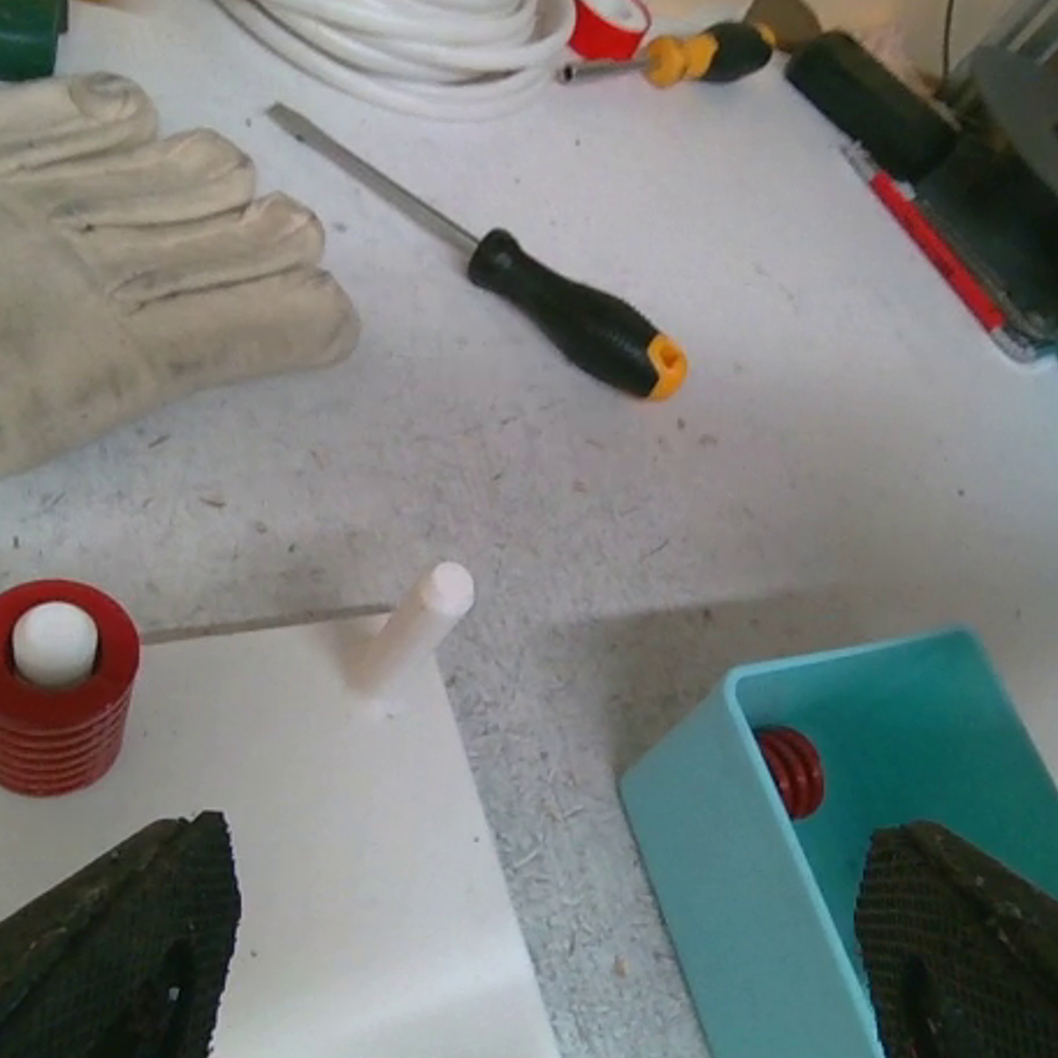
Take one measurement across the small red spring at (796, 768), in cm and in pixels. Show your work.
True span ≈ 2.8 cm
Edges: (779, 727), (814, 810)
Span in pixels = √((814 - 779)² + (810 - 727)²) = 90 px
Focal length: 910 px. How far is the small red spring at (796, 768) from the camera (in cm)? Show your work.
Distance = focal length · true span / span in pixels = 910 · 2.8 / 90 = 28.3 cm
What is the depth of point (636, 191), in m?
0.46
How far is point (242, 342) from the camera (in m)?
0.28
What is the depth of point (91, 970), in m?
0.07
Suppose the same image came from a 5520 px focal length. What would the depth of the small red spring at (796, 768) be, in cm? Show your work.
Distance = focal length · true span / span in pixels = 5520 · 2.8 / 90 = 171.7 cm
